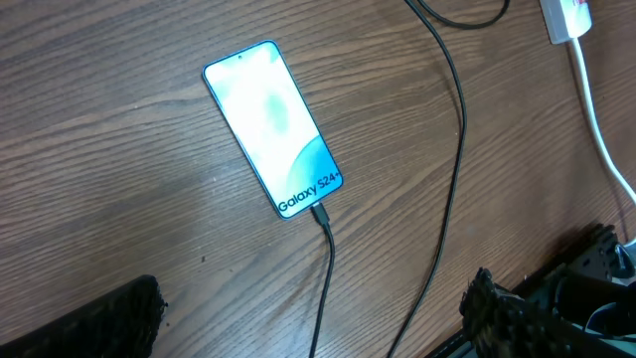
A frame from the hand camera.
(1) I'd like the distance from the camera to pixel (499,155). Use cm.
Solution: 42.1cm
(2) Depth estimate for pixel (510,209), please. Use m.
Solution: 0.429m
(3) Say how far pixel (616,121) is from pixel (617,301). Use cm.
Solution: 32.6cm
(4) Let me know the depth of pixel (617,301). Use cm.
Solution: 34.0cm
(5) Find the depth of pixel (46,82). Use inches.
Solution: 9.6in
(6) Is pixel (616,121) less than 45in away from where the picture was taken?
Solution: yes
